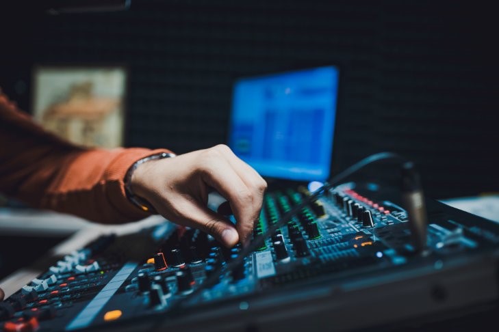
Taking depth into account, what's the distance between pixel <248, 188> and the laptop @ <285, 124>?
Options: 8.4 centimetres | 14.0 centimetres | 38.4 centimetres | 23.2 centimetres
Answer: 38.4 centimetres
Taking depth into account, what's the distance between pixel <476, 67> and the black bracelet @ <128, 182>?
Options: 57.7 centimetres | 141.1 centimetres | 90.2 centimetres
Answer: 90.2 centimetres
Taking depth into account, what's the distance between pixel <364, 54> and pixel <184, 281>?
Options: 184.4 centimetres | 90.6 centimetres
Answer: 90.6 centimetres
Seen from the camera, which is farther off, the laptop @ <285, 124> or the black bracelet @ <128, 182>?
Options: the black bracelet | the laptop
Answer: the laptop
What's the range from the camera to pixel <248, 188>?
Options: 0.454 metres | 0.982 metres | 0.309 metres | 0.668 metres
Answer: 0.454 metres
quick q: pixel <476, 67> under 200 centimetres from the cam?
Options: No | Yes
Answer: Yes
